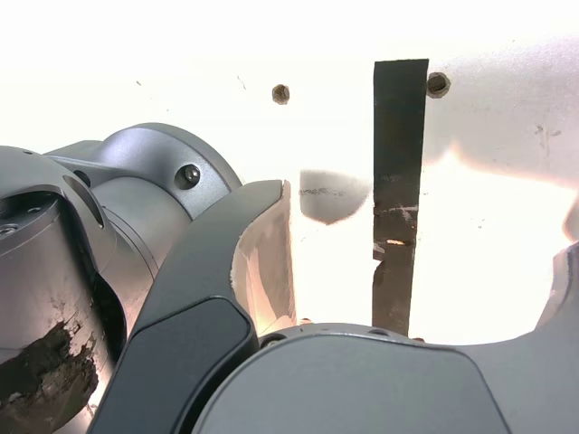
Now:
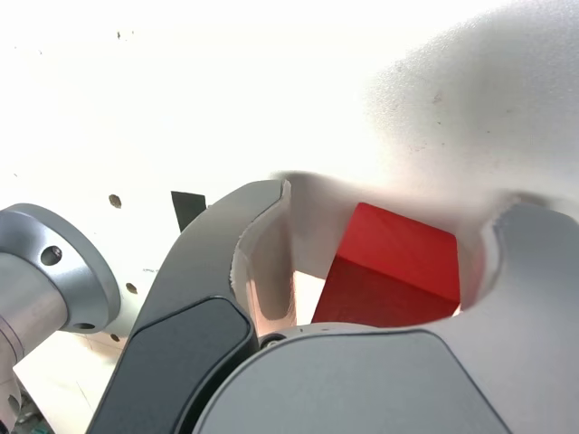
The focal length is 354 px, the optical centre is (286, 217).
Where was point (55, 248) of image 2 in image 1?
[191, 168]
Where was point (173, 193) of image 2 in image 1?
[377, 63]
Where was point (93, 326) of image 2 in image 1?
hidden
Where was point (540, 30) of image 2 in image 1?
out of view
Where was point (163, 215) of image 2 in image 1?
[351, 102]
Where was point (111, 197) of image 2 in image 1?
[276, 90]
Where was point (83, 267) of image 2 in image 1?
[220, 189]
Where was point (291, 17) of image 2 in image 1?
out of view
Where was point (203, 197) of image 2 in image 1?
[423, 62]
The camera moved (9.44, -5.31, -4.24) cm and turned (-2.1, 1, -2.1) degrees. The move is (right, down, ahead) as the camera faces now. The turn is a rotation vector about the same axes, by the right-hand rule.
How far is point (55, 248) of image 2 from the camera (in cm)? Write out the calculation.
In image 1: (191, 168)
Lens distortion: small
Corrected for the turn = (191, 168) rotated by (2.1, -1, 2.1) degrees = (186, 151)
Parallax in x = 186 - 55 = 131 px
Pixels from centre = 186 - 286 = -100 px
Depth = (focal length * move right - pixels from centre * move ahead) / parallax = (354 * 9.44 - (-100) * (-4.24)) / 131 = (3341.76 - 424) / 131 = 2917.76 / 131 = 22.3 cm
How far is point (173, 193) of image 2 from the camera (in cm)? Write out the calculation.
In image 1: (377, 63)
Lens distortion: small
Corrected for the turn = (377, 63) rotated by (2.1, -1, 2.1) degrees = (378, 51)
Parallax in x = 378 - 173 = 205 px
Pixels from centre = 378 - 286 = 92 px
Depth = (focal length * move right - pixels from centre * move ahead) / parallax = (354 * 9.44 - 92 * (-4.24)) / 205 = (3341.76 - (-390.08)) / 205 = 3731.84 / 205 = 18.2 cm
